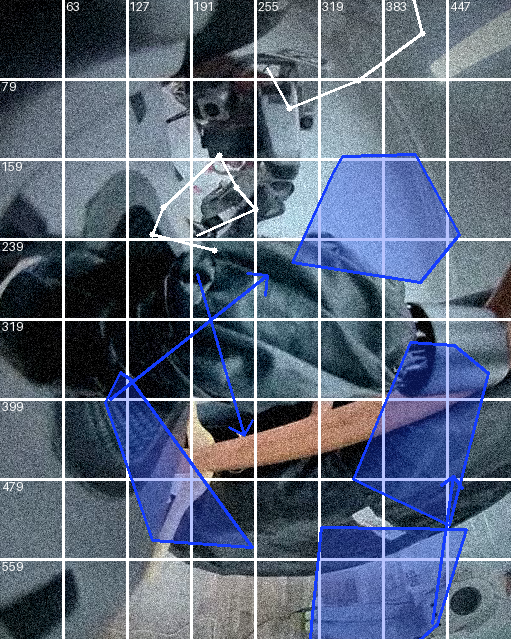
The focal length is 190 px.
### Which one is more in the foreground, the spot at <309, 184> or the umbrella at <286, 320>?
That's the umbrella at <286, 320>.

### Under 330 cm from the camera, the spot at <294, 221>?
Yes.

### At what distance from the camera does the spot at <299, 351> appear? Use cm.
Depth: 6.6 cm.

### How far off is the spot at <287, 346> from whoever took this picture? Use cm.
Its depth is about 6.6 cm.

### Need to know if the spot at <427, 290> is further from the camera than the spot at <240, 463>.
Yes.

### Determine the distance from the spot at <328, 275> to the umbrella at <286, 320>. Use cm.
Roughly 2.3 cm in a straight line.

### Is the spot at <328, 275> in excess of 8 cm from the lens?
No.

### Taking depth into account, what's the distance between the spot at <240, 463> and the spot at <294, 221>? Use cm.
My estimate is 290.1 cm.

